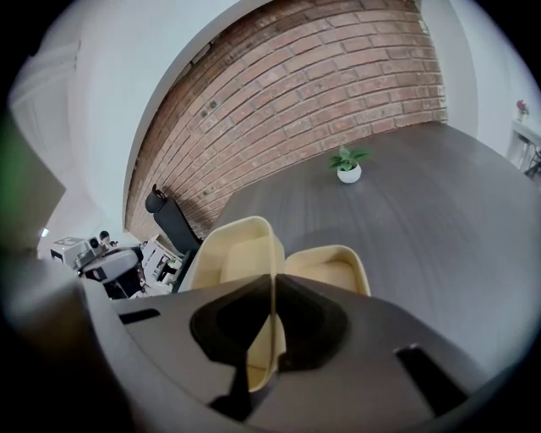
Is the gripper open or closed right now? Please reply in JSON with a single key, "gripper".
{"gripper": "closed"}
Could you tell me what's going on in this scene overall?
A gripper is reaching over a dark grey table, right by a pair of pale yellow containers. A small leafy plant in a white pot sits farther back, with a brick wall behind the table. Off to the left there is a black chair and some assorted equipment.
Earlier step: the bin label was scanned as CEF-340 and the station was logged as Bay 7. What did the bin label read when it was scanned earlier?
It read CEF-340.
Tell me the distance between the camera and the larger container located at 232,249. [m] No need to be exact. Number only.
0.18
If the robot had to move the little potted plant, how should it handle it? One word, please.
Gently
